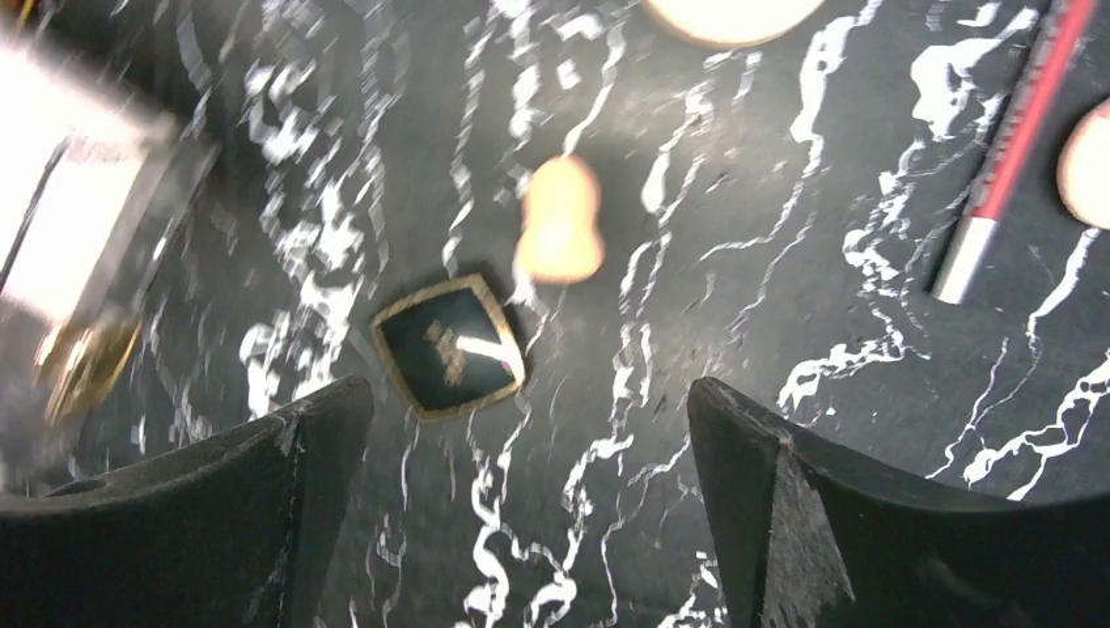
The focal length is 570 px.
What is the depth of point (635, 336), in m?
0.289
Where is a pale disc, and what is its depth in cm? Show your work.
Position in the image: (1080, 175)
Endpoints: (1083, 118), (1083, 221)
Size in pixels = 221 − 118 = 103 px
Actual size ≈ 4.4 cm
Depth = focal length × actual size / size in pixels = 570 × 4.4 / 103 = 24.3 cm
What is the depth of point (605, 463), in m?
0.311
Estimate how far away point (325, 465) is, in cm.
12.1
